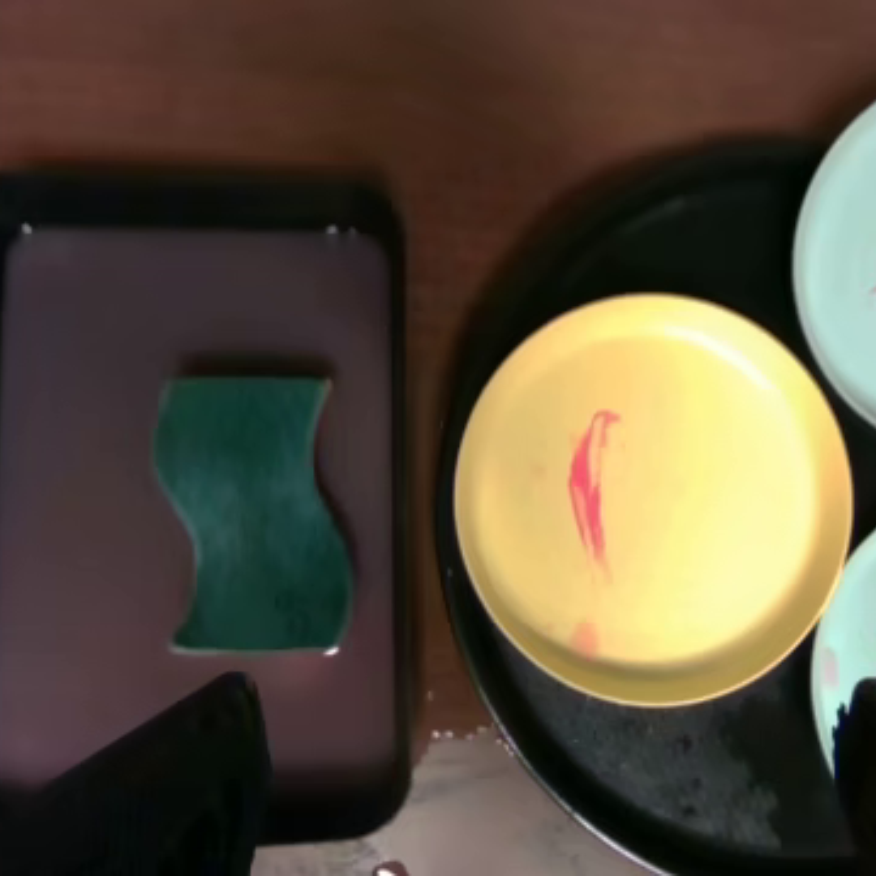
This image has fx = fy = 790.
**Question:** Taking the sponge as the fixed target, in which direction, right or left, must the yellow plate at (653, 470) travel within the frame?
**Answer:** left

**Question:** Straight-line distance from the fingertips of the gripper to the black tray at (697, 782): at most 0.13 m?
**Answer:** No.

